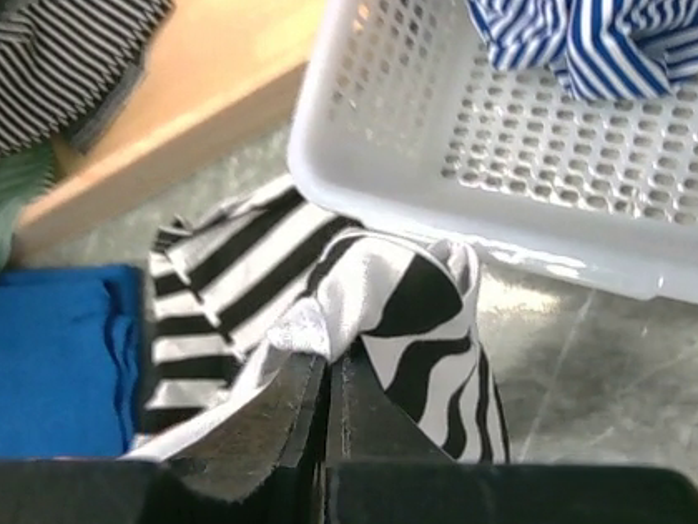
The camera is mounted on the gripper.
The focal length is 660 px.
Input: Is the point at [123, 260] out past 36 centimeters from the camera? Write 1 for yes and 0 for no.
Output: 1
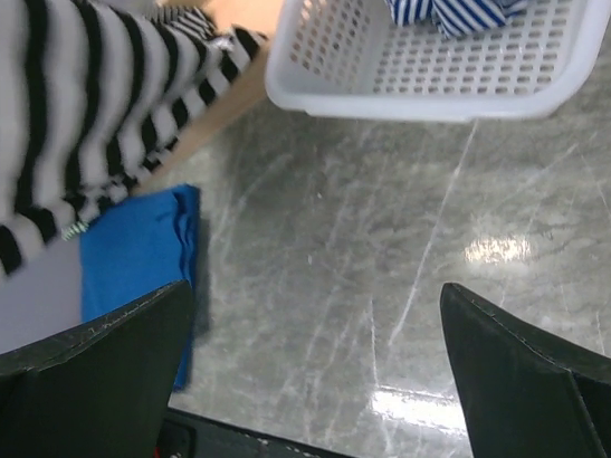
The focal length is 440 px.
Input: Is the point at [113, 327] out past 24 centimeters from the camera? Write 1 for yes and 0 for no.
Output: 0
